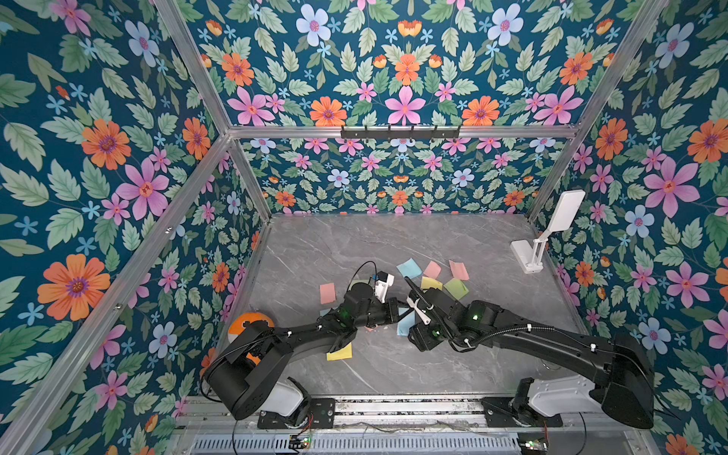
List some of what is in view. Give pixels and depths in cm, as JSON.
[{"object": "torn pink memo page", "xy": [432, 270], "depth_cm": 104.8}, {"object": "white phone stand", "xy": [529, 256], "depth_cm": 102.0}, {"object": "black hook rail", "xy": [366, 134], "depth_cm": 93.5}]
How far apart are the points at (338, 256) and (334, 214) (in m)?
0.240
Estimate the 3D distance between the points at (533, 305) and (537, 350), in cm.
53.8
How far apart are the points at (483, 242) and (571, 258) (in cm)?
31.3
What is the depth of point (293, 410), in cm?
63.0
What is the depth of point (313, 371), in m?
0.829
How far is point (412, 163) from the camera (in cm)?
107.1
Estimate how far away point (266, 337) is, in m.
0.472
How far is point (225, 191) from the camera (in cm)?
97.6
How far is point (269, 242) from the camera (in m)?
1.151
